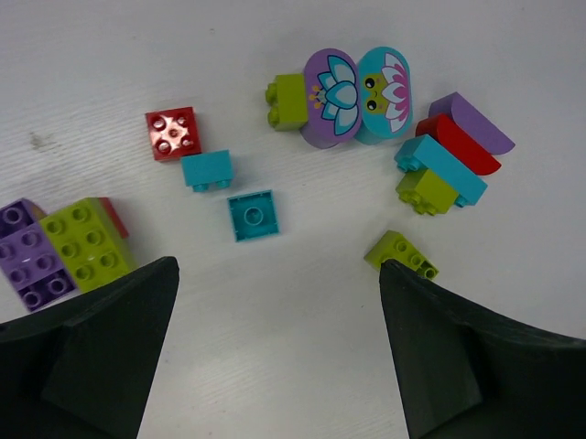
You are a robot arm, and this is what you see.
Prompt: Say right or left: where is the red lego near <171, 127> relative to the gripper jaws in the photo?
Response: Left

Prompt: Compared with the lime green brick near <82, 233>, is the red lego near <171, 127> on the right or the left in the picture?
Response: Right

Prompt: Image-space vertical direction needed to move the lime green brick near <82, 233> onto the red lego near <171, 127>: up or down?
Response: Up

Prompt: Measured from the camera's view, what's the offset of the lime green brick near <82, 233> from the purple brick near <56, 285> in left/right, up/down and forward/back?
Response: 1.6 centimetres to the right, 3.1 centimetres up, 0.0 centimetres forward

